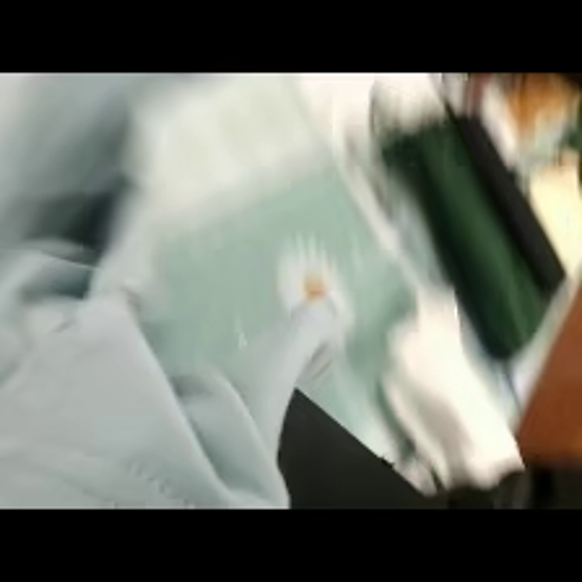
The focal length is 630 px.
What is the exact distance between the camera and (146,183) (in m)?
0.602

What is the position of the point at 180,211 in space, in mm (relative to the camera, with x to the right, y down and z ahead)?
(-89, -88, 613)

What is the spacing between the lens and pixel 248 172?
71.1 cm

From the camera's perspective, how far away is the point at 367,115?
96.0 cm

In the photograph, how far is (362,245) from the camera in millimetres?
809

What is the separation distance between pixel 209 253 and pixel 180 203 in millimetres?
56

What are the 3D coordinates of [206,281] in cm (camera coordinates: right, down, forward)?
(-6.3, -1.9, 61.1)

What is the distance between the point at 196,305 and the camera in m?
0.594

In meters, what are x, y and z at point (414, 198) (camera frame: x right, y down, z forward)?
(0.213, -0.152, 0.928)

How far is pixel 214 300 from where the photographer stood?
2.002ft

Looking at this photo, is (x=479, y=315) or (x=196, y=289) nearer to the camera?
(x=196, y=289)

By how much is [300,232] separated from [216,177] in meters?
0.122

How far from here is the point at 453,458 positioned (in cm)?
71.8

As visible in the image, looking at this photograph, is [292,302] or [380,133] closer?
[292,302]

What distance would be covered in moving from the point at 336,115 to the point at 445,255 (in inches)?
10.13

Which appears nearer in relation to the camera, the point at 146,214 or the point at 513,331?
the point at 146,214

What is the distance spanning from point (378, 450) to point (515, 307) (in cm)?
33.7

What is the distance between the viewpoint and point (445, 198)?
898 mm

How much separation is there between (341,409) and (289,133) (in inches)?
14.10

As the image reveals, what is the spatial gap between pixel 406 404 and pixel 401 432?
0.034 metres

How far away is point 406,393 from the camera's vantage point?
2.377 feet
